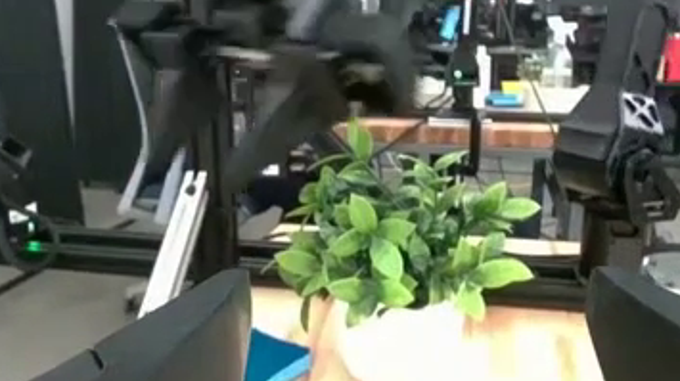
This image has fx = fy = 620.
For alignment with the blue sponge near <276, 364>, the direction of travel is left.
The camera's distance to the blue sponge near <276, 364> comes out to 419 millimeters.
In the wrist camera image, the vertical offset of the blue sponge near <276, 364> from the gripper's pointing line is 199 millimeters down.
